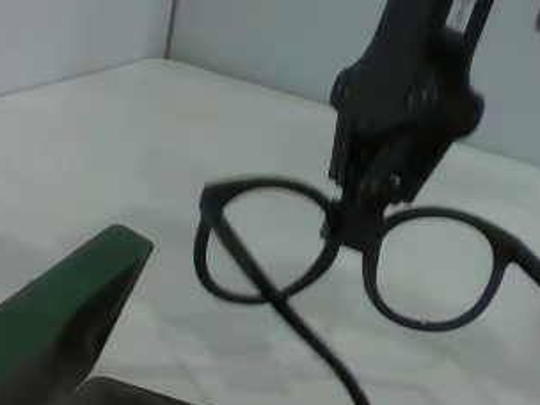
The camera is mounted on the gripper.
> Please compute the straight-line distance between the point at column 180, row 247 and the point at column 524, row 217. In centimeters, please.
27.6 cm
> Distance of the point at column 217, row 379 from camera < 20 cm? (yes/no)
no
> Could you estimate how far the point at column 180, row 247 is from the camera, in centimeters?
57.3 cm
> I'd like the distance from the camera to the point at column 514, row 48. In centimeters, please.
85.2 cm
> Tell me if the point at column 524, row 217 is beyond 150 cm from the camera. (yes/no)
no
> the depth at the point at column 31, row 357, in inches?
11.6 in
